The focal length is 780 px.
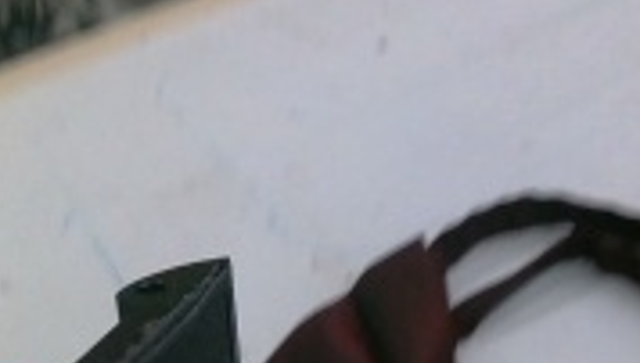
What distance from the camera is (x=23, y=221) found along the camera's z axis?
0.311 metres

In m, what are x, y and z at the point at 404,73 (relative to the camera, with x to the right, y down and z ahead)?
(0.037, -0.045, 0.336)

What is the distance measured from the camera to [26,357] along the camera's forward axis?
255 millimetres

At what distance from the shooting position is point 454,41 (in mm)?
348

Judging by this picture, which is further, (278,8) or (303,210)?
(278,8)

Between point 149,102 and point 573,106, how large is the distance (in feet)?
0.595

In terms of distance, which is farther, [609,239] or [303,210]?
[303,210]

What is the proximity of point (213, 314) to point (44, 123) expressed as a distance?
29.1cm

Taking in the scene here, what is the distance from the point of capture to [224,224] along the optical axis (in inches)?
11.18

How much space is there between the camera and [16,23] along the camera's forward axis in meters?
1.971

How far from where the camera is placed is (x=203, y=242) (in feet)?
0.914

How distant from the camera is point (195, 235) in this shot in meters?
0.283

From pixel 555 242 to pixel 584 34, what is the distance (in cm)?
13.7

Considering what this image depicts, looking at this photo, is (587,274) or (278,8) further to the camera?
(278,8)

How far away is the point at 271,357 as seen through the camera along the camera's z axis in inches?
8.75

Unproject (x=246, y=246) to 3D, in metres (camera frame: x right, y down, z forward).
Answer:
(-0.024, 0.022, 0.272)

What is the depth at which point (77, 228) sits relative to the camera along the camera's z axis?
30.0 centimetres

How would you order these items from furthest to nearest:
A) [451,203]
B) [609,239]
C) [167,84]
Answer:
[167,84] → [451,203] → [609,239]

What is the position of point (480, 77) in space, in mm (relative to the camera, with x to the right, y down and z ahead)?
(67, -43, 322)

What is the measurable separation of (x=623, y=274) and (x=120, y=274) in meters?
0.165

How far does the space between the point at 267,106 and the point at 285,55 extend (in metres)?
0.040

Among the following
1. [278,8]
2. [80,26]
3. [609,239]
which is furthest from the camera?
[80,26]

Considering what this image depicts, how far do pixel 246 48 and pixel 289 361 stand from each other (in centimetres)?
19.7
